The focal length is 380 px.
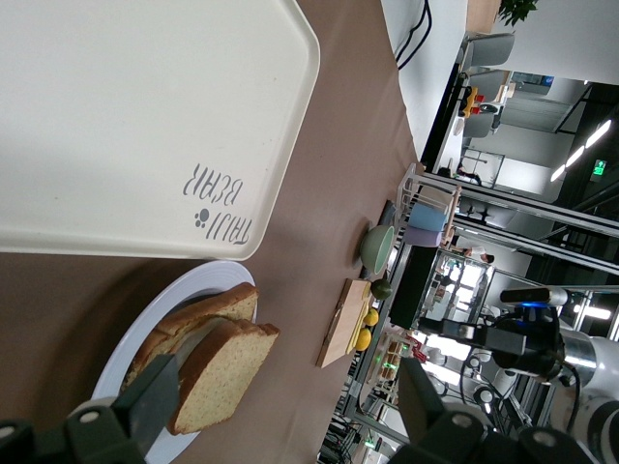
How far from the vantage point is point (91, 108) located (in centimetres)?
22.7

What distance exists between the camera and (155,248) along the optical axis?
1.024 feet

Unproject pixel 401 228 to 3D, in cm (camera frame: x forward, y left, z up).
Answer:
(125.9, -29.9, 2.6)

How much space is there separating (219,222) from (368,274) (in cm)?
78.4

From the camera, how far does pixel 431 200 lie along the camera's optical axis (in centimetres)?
117.4

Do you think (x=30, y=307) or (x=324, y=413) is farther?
(x=324, y=413)

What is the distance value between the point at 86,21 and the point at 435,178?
1.098m

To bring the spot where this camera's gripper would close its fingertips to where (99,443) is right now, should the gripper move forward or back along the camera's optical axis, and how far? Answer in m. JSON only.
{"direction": "back", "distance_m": 0.071}

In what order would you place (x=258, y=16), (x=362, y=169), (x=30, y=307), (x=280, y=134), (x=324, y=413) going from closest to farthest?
(x=30, y=307) → (x=258, y=16) → (x=280, y=134) → (x=362, y=169) → (x=324, y=413)

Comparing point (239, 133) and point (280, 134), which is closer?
point (239, 133)

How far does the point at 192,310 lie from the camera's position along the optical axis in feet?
1.133

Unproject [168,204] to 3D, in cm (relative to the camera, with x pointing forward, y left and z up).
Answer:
(31.0, 11.9, 2.6)

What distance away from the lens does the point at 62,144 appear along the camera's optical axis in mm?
218

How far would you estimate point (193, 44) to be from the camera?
0.281m

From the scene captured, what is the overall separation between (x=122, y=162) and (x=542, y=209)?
1.303m

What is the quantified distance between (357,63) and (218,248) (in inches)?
14.47

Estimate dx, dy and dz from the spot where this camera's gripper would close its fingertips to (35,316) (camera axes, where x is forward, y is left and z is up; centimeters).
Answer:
(7.5, 16.8, 1.1)

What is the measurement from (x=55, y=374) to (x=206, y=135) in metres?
0.216

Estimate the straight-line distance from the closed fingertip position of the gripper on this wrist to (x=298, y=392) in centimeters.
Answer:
76.4

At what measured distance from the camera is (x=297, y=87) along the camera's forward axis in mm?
432

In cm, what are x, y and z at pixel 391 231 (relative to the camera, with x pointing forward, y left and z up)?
(95.4, -20.0, 1.2)

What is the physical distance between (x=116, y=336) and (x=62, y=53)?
0.212 m

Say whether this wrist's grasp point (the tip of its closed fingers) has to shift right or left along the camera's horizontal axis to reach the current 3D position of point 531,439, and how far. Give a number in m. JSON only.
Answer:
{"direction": "right", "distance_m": 0.067}

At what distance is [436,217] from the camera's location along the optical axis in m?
1.161

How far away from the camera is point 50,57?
7.84 inches

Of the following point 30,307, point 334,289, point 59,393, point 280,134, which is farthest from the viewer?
point 334,289
